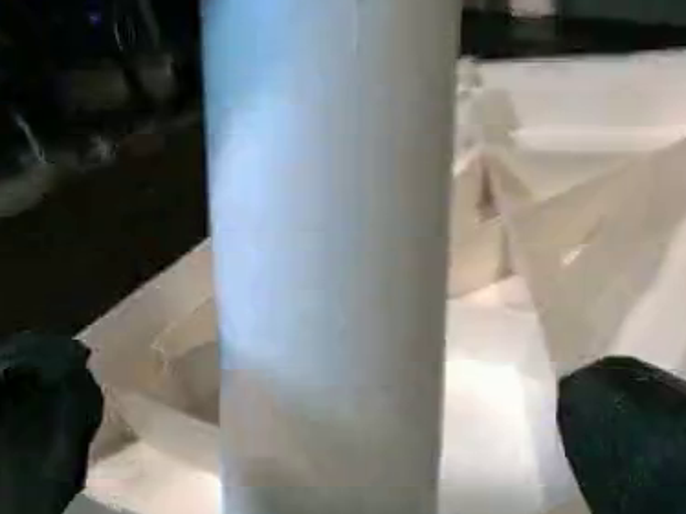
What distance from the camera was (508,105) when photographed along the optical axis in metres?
0.58

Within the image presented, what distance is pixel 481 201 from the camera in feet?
1.49

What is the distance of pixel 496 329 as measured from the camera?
13.87 inches

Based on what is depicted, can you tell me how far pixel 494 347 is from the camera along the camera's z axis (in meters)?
0.34

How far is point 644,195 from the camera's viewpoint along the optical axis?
43.7 cm

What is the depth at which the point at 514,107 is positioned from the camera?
576 mm

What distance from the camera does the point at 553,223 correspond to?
424 mm

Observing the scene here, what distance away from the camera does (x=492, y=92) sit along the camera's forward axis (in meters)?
0.59

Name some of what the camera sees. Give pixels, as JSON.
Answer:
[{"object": "leg", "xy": [332, 292]}]
